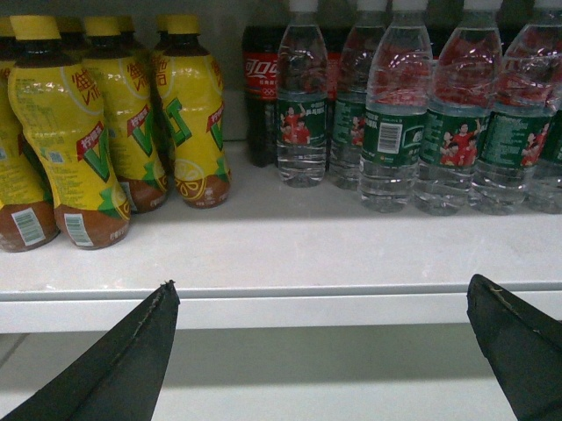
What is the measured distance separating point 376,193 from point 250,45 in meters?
0.24

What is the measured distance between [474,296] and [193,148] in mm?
329

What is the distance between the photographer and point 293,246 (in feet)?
1.16

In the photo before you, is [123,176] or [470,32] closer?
[470,32]

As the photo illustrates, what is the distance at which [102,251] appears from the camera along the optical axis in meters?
0.34

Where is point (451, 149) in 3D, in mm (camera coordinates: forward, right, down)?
(357, 164, -72)

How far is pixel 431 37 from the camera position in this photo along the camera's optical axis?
0.36 m

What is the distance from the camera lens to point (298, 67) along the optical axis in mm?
390

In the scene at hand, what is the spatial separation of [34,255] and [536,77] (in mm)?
503

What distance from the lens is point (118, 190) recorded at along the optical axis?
0.34 meters

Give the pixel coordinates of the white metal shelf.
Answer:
(290,246)

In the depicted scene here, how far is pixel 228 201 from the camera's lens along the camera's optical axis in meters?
0.43

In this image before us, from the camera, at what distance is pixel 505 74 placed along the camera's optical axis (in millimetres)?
335

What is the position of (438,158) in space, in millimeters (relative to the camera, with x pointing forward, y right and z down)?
(368, 155, -65)

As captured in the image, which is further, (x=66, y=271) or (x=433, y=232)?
(x=433, y=232)

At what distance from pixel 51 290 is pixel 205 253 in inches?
5.19

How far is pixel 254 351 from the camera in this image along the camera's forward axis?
21.23 inches

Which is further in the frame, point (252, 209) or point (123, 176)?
point (252, 209)
